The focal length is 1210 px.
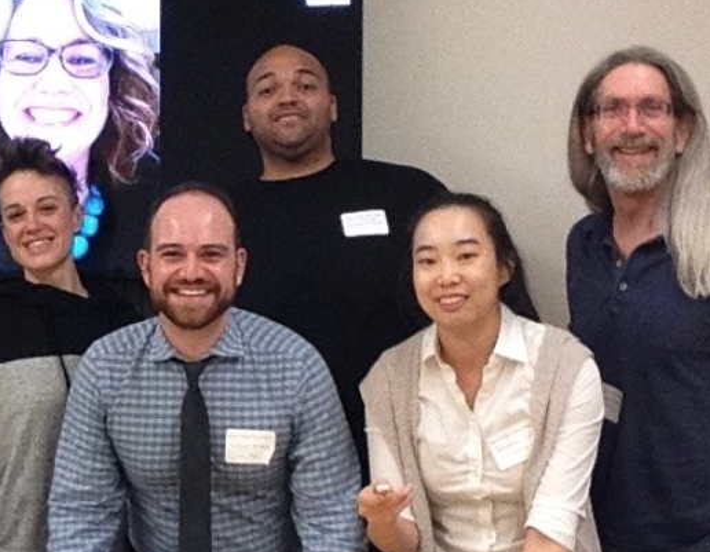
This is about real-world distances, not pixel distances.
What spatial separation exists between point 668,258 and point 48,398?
120 centimetres

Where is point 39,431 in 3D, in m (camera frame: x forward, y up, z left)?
(2.30, -0.30, 0.60)

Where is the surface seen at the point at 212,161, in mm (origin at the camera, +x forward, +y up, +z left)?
(2992, 282, 352)

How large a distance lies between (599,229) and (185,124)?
110 centimetres

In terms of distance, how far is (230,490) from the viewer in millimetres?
2172

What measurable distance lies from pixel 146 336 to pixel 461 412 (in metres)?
0.59

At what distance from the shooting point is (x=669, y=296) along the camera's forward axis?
7.37ft

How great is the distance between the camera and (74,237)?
2913 mm

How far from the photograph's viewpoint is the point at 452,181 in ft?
10.3

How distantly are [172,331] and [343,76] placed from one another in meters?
0.99

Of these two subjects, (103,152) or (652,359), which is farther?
(103,152)

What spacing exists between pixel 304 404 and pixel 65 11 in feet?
4.54

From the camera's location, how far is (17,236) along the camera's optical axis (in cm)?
245

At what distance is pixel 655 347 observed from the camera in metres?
2.24

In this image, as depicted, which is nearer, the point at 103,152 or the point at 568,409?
the point at 568,409

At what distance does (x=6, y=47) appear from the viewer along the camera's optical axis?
120 inches

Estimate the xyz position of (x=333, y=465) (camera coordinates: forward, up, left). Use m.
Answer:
(2.17, -0.34, 0.04)

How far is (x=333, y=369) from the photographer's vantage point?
2700mm

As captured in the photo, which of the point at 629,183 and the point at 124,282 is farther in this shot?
the point at 124,282

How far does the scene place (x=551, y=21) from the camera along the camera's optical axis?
3097mm

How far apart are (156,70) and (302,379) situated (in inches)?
44.8
